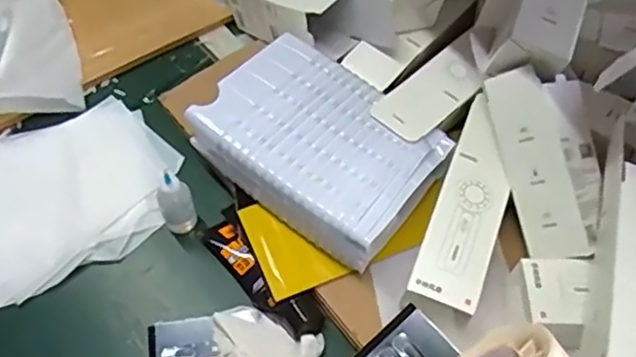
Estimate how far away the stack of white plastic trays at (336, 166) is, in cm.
67.0
